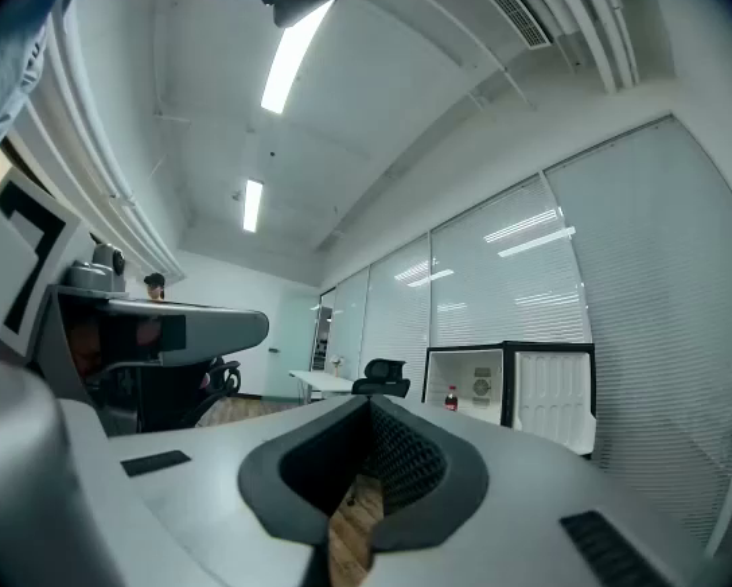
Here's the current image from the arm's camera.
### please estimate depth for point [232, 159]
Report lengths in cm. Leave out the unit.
223.6

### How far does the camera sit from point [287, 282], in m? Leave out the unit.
4.227

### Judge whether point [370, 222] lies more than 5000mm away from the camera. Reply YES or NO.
NO

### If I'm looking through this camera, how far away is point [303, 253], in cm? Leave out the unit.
453.6

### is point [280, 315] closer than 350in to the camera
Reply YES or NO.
YES

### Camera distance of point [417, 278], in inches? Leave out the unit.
75.3

